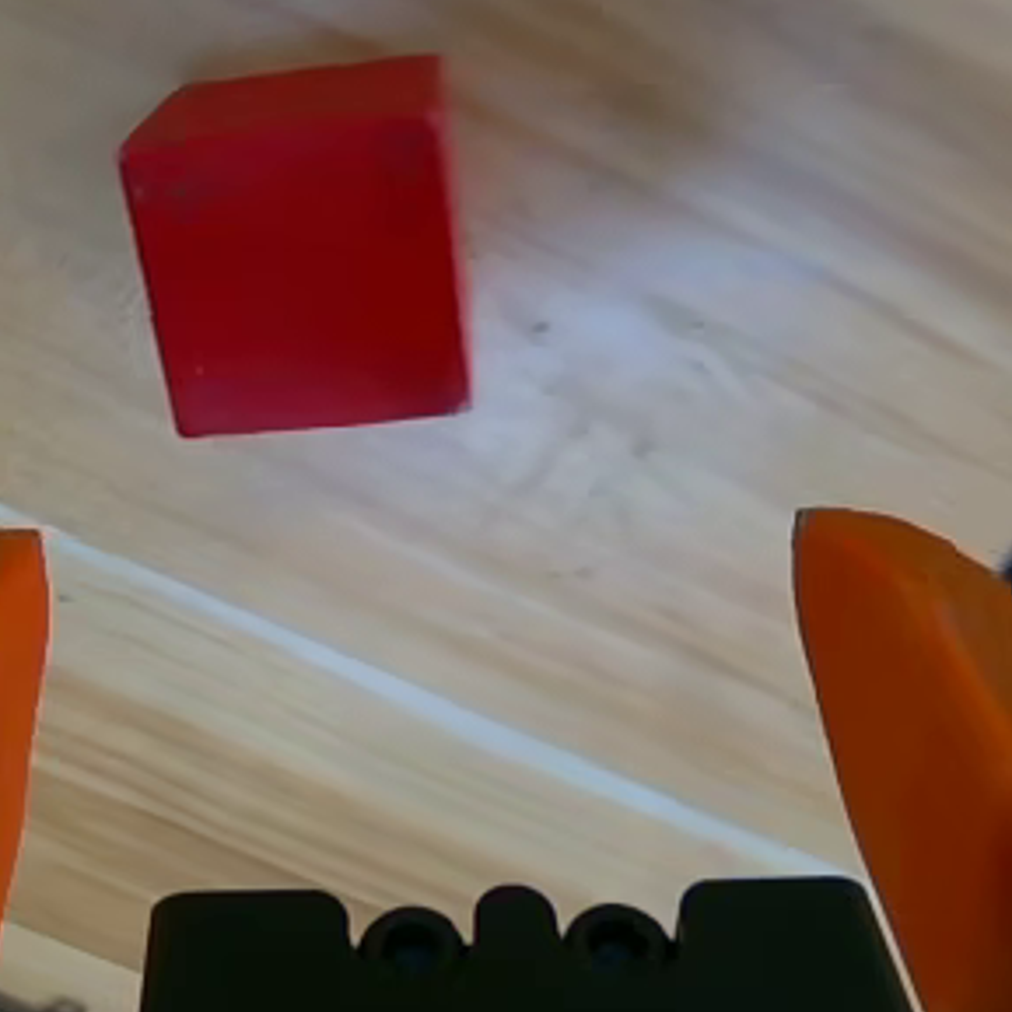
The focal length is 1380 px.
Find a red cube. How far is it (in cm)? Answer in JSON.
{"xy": [288, 194], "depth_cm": 16.4}
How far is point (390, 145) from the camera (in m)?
0.159
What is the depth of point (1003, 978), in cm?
10.4
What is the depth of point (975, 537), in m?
0.226
